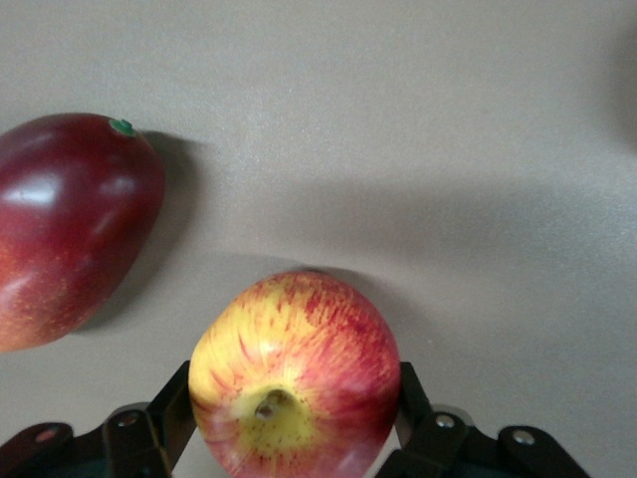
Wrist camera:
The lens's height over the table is 17.0 cm.
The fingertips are 1.9 cm off the table.
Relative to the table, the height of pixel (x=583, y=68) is 0.0 cm.
